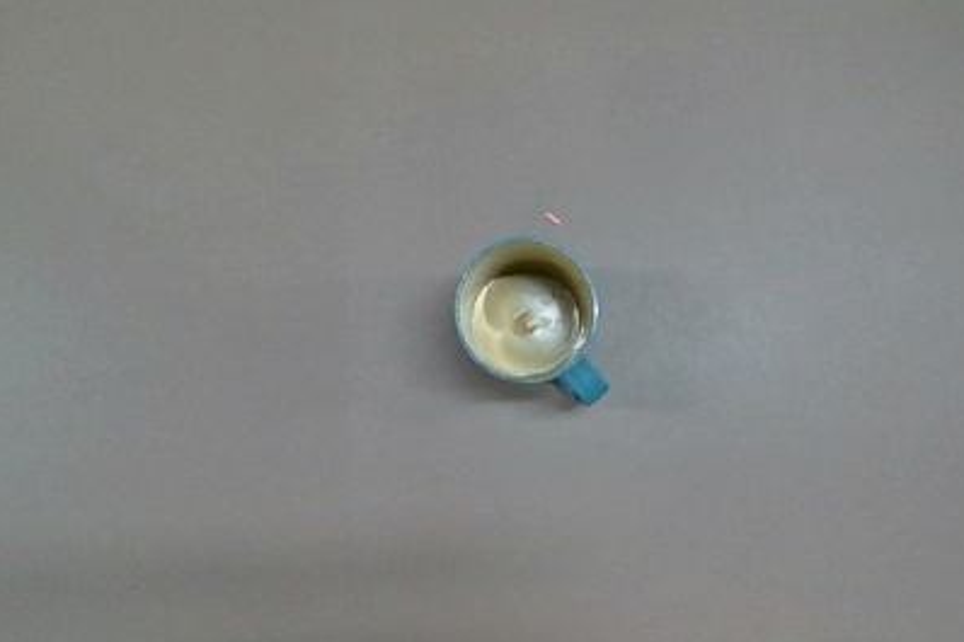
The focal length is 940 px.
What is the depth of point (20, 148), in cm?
60.9
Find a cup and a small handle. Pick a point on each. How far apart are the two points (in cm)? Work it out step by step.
Cup: at (526, 301), depth: about 62.2 cm
Small handle: at (580, 383), depth: about 61.2 cm
Gap across the image: about 6.6 cm
Depth gap = 62.2 - 61.2 = 1.0 cm
Distance = sqrt(gap across the image^2 + depth gap^2) = sqrt(6.6^2 + 1.0^2) = 6.7 cm
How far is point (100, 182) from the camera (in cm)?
61.3
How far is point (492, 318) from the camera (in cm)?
61.8
